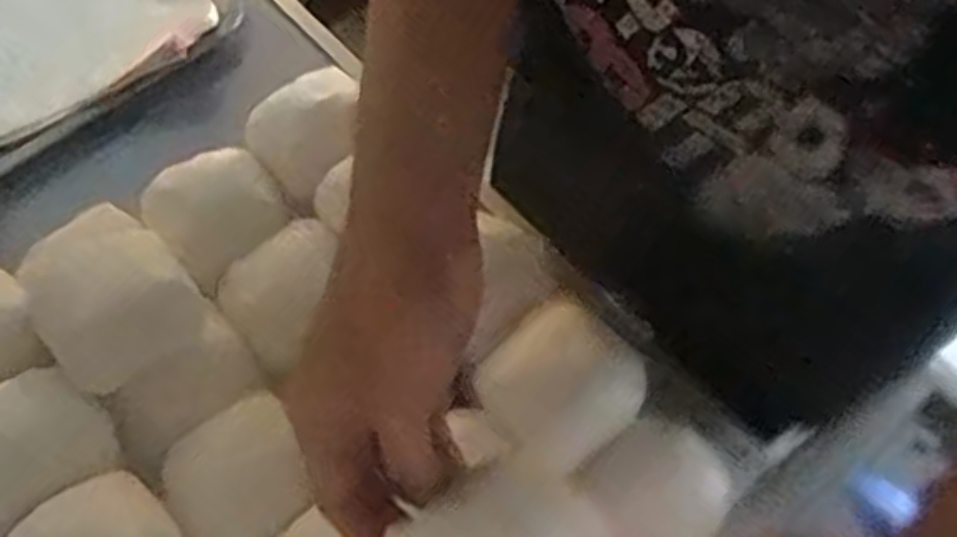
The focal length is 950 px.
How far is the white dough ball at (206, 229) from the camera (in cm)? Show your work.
Opposite edges: (171, 165), (247, 253)
True span ≈ 6.9 cm
Apparent span = √((247 - 171)² + (253 - 165)²) = 116 px
Depth = focal length × true span / apparent span = 950 × 6.9 / 116 = 56.5 cm
